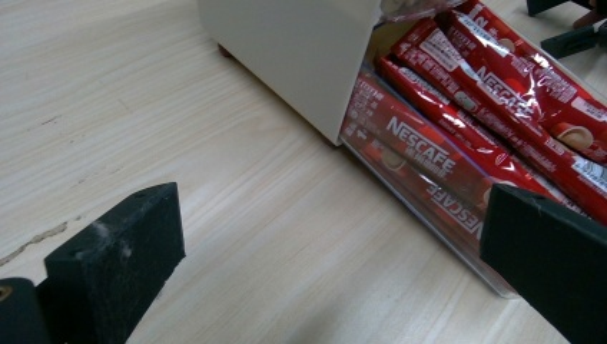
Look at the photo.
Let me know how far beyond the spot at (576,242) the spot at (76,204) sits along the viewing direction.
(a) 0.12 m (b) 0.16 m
(a) 0.12 m
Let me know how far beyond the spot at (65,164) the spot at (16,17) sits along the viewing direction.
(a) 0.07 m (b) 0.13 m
(a) 0.07 m
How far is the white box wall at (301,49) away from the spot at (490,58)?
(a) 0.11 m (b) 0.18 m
(a) 0.11 m
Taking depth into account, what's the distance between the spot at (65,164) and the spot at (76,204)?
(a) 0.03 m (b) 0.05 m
(a) 0.03 m
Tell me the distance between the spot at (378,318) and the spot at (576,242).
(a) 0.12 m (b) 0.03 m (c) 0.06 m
(a) 0.12 m
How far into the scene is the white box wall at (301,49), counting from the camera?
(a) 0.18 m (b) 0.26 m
(a) 0.18 m
